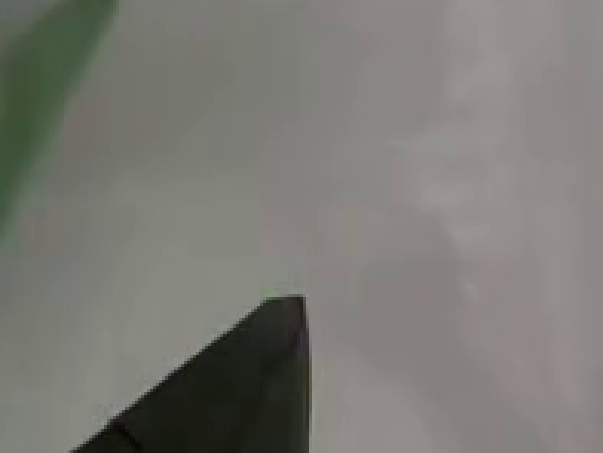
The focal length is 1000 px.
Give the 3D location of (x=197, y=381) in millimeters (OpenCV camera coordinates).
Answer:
(-8, 13, 84)

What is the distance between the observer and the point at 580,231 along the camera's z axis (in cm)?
18.7

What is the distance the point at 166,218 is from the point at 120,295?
0.052 feet

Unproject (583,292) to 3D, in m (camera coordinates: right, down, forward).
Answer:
(0.055, 0.013, 0.191)

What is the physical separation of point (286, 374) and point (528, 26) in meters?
0.105

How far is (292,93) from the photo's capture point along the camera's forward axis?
169mm

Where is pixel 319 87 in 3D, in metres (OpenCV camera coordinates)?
(0.003, -0.024, 0.169)

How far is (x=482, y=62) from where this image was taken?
0.565ft

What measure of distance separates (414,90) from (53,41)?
61 mm

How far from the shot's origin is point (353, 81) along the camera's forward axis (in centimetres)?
17.0

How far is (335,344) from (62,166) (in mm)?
59

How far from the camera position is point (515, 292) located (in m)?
0.189

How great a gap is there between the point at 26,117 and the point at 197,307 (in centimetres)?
4.5

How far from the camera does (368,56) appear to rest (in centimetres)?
16.9

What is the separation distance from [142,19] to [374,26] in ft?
0.127

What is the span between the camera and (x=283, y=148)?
17.2 cm

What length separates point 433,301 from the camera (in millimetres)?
186

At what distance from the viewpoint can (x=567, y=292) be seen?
0.191 m
